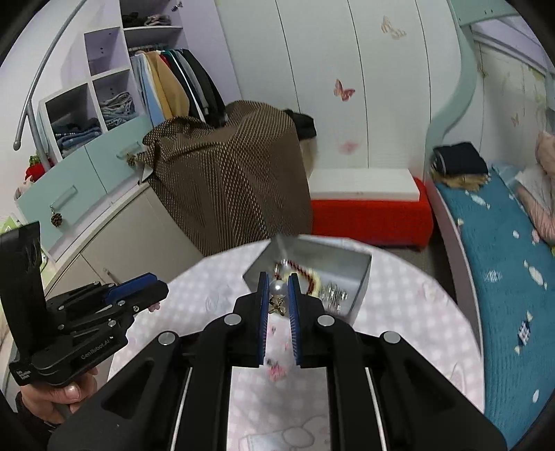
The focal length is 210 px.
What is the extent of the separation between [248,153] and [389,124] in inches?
34.60

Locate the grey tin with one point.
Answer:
(363,278)

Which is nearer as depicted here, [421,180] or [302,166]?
[302,166]

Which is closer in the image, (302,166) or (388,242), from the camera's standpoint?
(302,166)

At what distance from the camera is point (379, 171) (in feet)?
3.782

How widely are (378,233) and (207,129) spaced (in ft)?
3.487

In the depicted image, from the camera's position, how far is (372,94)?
3.056 ft

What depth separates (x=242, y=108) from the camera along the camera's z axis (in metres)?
1.009

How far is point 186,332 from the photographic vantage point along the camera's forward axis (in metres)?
0.284

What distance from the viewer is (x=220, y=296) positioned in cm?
33.2

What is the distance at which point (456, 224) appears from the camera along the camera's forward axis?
0.669 m

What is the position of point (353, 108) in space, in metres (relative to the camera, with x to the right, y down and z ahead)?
(0.432, -0.662, 1.027)

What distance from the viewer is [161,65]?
28.33 inches

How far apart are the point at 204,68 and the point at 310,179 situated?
0.948 metres

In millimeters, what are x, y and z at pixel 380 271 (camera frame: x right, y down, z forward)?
(157, 69, 297)

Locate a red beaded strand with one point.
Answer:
(306, 273)

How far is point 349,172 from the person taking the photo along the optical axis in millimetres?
1207

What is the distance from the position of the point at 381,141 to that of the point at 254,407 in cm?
131.7

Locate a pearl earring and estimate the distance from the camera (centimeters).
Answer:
(278, 288), 12.7 centimeters

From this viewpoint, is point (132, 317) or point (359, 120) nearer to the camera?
point (132, 317)
